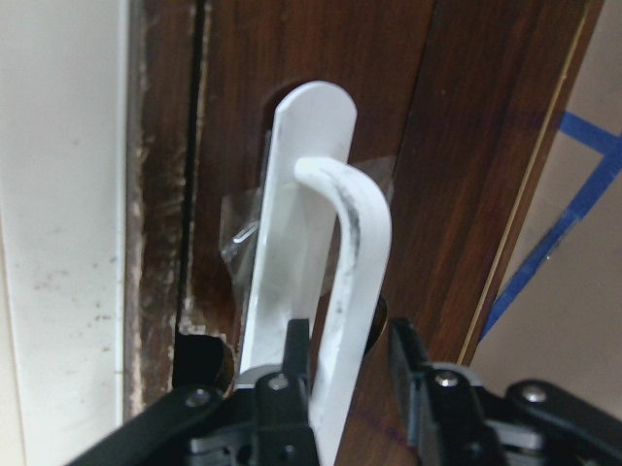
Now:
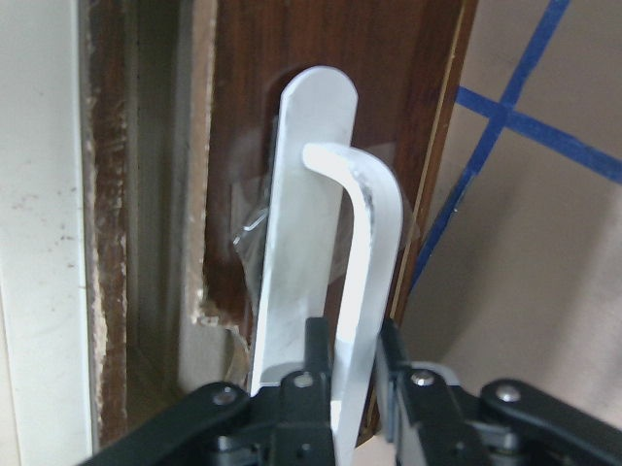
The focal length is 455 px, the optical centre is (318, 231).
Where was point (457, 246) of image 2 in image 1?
[546, 298]
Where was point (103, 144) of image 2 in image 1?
[155, 206]
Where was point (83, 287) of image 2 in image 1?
[119, 373]
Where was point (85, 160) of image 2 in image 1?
[129, 226]
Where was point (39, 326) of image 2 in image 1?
[65, 421]
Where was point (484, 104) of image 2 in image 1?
[598, 137]
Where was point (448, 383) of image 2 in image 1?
on the gripper
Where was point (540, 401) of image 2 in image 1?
on the gripper
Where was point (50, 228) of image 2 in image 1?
[82, 308]
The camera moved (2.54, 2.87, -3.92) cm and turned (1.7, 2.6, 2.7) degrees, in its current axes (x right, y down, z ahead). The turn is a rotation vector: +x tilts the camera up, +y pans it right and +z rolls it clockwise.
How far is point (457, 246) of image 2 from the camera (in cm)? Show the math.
In image 1: (546, 298)
Lens distortion: small
Corrected for the turn = (546, 298) rotated by (-1.7, -2.6, -2.7) degrees = (525, 300)
Parallax in x = 525 - 457 = 68 px
Pixels from centre = 525 - 318 = 207 px
Depth = (focal length · move right - pixels from centre · move ahead) / parallax = (455 · 2.54 - 207 · (-3.92)) / 68 = (1155.7 - (-811.44)) / 68 = 1967.14 / 68 = 28.9 cm
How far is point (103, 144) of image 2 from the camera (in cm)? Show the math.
In image 1: (155, 206)
Lens distortion: small
Corrected for the turn = (155, 206) rotated by (-1.7, -2.6, -2.7) degrees = (131, 228)
Parallax in y = 228 - 144 = 84 px
Pixels from centre = 228 - 231 = -3 px
Depth = (focal length · move down - pixels from centre · move ahead) / parallax = (455 · 2.87 - (-3) · (-3.92)) / 84 = (1305.85 - 11.76) / 84 = 1294.09 / 84 = 15.4 cm
